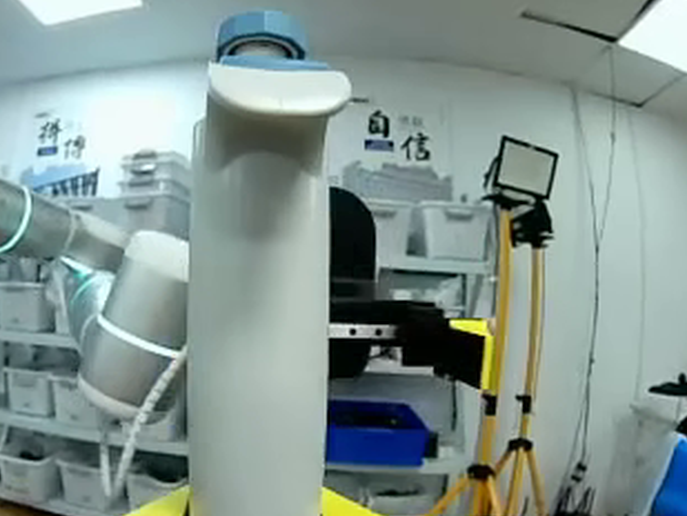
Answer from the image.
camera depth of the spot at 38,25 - 198.8 centimeters
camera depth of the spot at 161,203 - 188.4 centimeters
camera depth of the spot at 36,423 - 173.6 centimeters
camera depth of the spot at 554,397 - 237.2 centimeters
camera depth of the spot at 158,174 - 189.7 centimeters
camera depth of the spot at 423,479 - 213.7 centimeters
